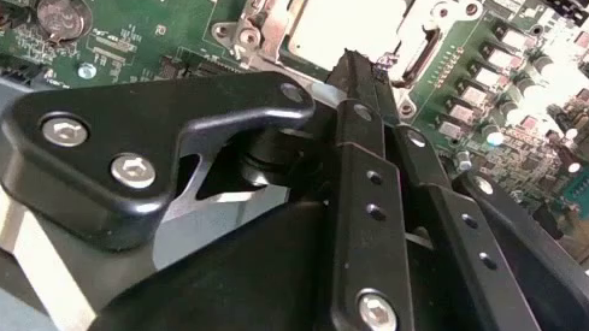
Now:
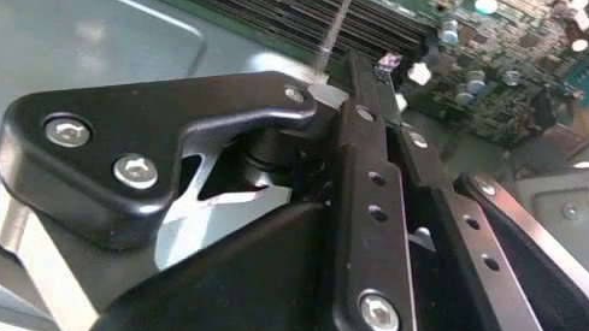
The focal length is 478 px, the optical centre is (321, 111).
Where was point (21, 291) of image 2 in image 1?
on the gripper
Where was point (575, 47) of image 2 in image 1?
[570, 169]
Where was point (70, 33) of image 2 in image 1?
hidden
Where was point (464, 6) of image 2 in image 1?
[474, 139]
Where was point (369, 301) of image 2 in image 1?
on the gripper
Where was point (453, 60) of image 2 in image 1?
hidden
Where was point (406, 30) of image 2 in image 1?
hidden
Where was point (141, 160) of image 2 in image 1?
on the gripper
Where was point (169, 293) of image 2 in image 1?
on the gripper
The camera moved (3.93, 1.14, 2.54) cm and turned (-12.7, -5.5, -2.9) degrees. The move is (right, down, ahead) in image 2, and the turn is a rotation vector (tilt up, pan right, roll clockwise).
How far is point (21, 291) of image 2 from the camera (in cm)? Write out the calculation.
Same point in image 1: it moves with the camera, so can't triangulate
Estimated depth ≈ 8.0 cm
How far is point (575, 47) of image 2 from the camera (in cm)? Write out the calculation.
Same point in image 1: (570, 169)
Lens distortion: small
Corrected for the turn = (570, 169) rotated by (12.7, 5.5, 2.9) degrees = (629, 77)
Shift in x = 629 - 575 = 54 px
Pixels from centre = 629 - 321 = 308 px
Depth = (focal length × move right - pixels from centre × move ahead) / shift = (478 × 3.93 - 308 × 2.54) / 54 = (1878.54 - 782.32) / 54 = 1096.22 / 54 = 20.3 cm
